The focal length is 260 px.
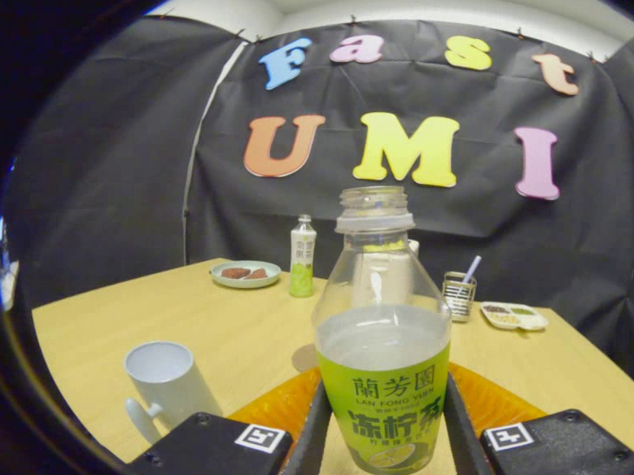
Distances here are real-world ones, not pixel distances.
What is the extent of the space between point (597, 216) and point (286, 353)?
961 mm

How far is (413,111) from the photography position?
736 mm

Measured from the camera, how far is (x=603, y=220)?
1.450 ft

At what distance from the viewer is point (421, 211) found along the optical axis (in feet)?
2.414

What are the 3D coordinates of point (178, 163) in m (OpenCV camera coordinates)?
(-0.671, -0.393, 1.043)

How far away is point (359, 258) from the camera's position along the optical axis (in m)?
0.105

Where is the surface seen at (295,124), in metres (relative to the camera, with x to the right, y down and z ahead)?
(-0.110, -0.486, 0.902)

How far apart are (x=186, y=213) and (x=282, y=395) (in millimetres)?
1214

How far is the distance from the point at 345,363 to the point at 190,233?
1.207m

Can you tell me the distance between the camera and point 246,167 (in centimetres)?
98.6

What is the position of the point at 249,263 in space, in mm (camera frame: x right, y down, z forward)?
(-217, 89, 806)

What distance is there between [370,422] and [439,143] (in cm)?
83.6

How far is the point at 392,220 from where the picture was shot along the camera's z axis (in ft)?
0.331

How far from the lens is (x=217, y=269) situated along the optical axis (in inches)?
28.81

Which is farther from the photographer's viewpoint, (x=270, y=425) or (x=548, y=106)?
(x=548, y=106)

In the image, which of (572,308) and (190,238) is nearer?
(572,308)

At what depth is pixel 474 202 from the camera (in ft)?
2.179

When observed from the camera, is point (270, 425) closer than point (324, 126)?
Yes

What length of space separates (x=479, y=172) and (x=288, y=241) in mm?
674

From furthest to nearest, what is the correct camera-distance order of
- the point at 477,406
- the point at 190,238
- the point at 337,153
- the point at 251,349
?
the point at 190,238, the point at 337,153, the point at 251,349, the point at 477,406

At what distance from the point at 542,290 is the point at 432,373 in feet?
2.620

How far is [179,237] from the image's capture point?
3.652ft

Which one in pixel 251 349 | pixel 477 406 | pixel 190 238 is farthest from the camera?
pixel 190 238
